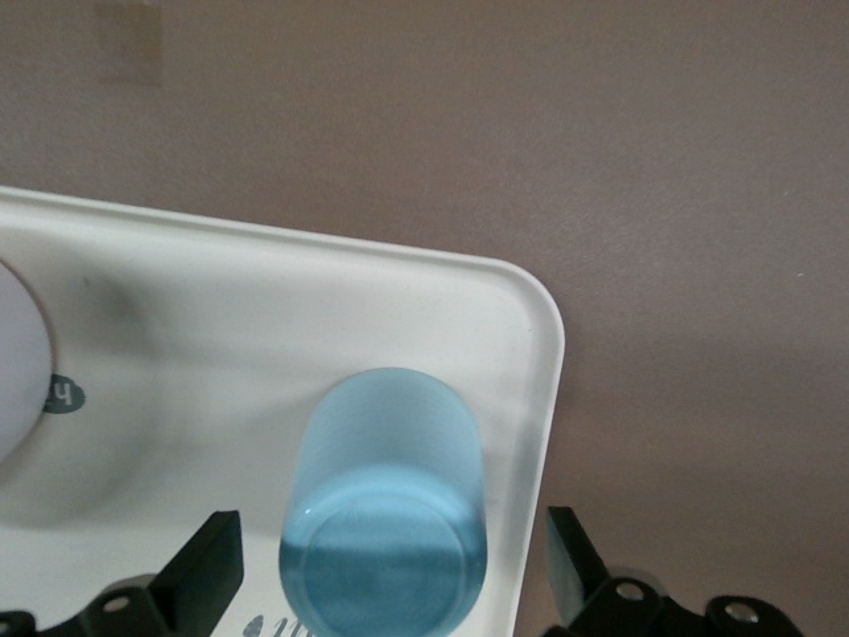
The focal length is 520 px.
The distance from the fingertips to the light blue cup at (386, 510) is 4 cm.
